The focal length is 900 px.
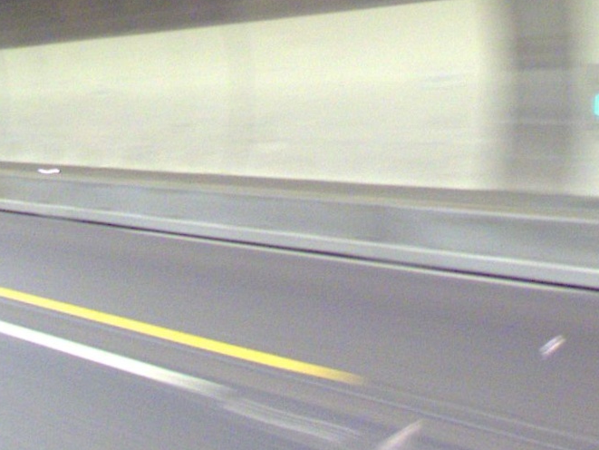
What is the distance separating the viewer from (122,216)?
11.6 meters

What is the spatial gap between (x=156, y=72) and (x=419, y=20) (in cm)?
737

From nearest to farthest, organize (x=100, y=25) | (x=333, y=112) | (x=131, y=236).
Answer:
1. (x=131, y=236)
2. (x=333, y=112)
3. (x=100, y=25)

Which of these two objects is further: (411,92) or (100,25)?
(100,25)

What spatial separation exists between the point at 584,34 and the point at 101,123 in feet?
41.4

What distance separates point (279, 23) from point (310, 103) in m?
1.62

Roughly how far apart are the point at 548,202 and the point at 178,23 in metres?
9.24

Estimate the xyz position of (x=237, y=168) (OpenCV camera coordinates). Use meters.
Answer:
(-1.20, -1.09, 17.97)

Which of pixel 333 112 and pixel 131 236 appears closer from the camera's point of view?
pixel 131 236

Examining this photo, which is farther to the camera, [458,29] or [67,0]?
[67,0]

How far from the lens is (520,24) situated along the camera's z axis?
13.2 metres

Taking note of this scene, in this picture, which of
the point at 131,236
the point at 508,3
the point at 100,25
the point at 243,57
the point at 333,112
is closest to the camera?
the point at 131,236

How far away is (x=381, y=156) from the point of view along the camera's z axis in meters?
15.4

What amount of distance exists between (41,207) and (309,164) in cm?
528

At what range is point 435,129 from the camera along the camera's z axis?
48.0ft

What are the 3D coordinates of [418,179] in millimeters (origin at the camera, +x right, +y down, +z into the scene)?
(1952, -722, 14740)

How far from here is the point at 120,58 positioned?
813 inches

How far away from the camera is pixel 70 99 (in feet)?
73.9

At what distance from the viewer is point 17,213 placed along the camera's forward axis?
526 inches

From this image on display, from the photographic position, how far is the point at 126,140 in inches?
818

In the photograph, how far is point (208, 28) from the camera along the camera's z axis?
18179mm

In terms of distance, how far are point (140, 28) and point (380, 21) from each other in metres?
6.78

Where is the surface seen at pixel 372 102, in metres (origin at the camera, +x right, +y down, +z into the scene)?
(1.28, -2.05, 15.58)
